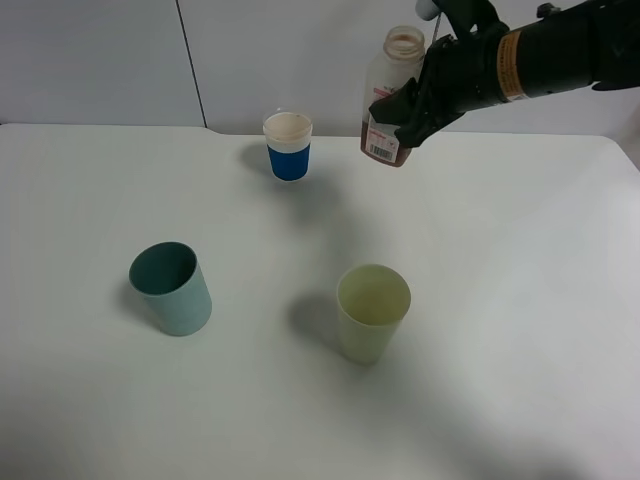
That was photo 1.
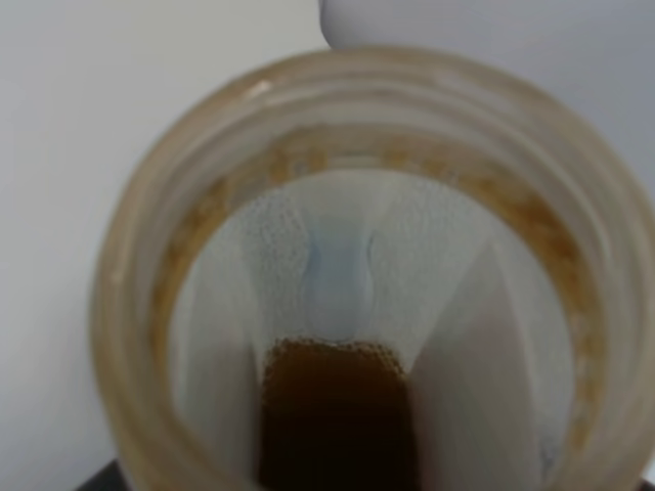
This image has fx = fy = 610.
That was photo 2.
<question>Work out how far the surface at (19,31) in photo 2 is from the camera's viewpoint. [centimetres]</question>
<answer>41.2 centimetres</answer>
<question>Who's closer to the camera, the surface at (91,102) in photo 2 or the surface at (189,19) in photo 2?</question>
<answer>the surface at (91,102) in photo 2</answer>
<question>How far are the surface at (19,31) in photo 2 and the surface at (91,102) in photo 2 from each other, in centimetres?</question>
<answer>7.5 centimetres</answer>
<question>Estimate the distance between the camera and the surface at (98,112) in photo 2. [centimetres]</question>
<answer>39.6 centimetres</answer>
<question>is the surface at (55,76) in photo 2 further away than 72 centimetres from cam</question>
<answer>no</answer>
